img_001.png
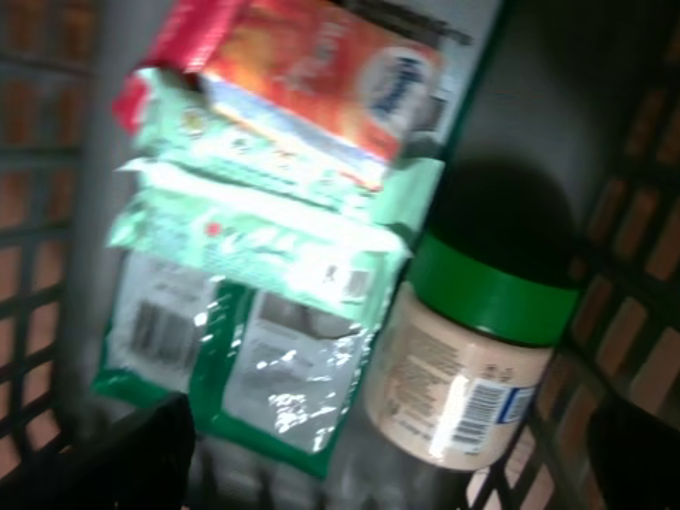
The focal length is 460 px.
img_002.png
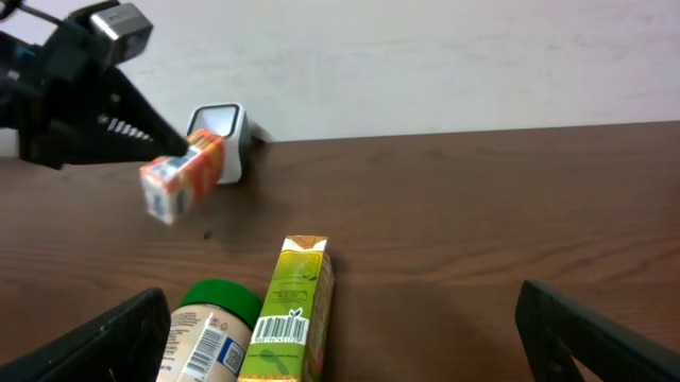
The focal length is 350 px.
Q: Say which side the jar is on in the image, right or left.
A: Left
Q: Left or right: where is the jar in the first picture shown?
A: Right
